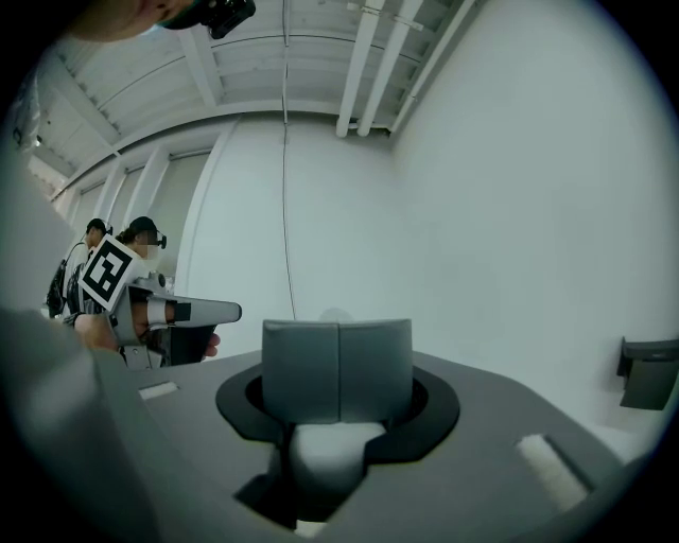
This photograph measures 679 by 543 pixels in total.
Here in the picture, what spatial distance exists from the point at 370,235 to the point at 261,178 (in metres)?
0.85

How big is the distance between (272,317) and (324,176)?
985 mm

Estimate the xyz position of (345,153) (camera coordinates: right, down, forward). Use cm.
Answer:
(4.4, -88.9, 110.4)

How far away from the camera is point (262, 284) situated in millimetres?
874

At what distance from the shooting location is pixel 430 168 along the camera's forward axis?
0.76 m

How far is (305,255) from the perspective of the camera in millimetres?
936

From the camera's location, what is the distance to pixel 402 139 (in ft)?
3.27

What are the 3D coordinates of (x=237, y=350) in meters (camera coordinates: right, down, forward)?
(-0.608, 0.499, 0.791)

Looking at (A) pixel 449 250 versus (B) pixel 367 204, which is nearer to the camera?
(A) pixel 449 250

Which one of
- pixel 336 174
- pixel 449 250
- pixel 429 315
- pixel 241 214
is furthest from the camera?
pixel 336 174

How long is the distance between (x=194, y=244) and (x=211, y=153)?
30.63 inches

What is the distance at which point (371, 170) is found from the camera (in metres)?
1.11

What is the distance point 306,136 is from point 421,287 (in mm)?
1418

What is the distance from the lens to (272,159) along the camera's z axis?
100.1 cm

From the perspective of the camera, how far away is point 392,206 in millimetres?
1082

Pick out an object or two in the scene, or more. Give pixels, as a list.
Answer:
- toilet brush [328, 454]

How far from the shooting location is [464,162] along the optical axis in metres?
0.53

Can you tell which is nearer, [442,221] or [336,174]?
[442,221]
